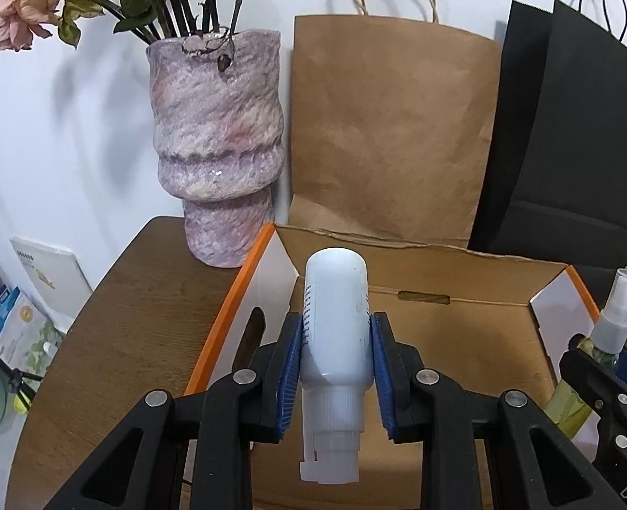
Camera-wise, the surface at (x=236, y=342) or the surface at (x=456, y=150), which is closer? the surface at (x=236, y=342)
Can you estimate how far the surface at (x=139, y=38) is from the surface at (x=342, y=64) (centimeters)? 28 cm
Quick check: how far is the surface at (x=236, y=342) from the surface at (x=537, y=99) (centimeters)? 30 cm
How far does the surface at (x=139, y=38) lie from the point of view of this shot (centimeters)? 26 cm
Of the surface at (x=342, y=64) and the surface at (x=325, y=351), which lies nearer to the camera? the surface at (x=325, y=351)
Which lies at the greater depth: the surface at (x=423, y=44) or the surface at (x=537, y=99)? the surface at (x=423, y=44)
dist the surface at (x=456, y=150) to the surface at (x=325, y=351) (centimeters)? 23 cm
